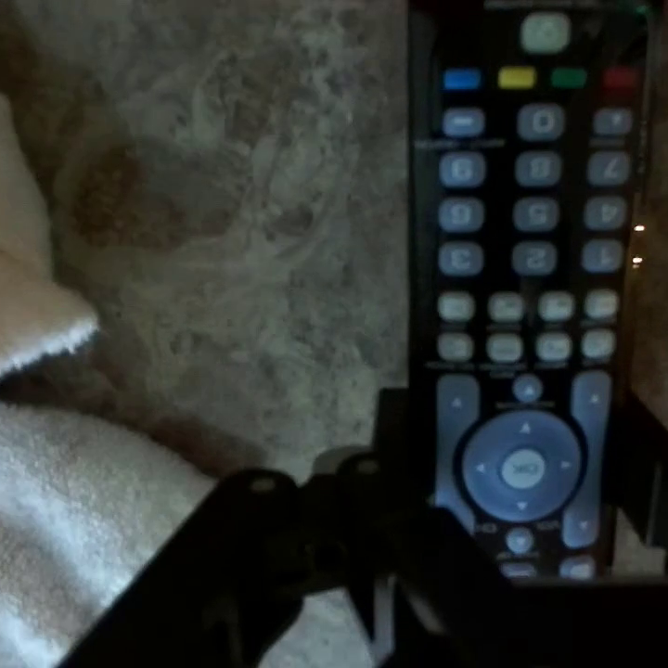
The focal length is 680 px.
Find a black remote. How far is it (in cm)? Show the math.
Position in the image: (530, 70)
Opposite edges: (411, 289), (629, 289)
Span in pixels = 629 - 411 = 218 px
Physical span ~ 4.2 cm
Depth = focal length * physical span / span in pixels = 680 * 4.2 / 218 = 13.1 cm
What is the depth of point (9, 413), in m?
0.16
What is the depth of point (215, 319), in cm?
17.0
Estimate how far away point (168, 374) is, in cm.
17.5
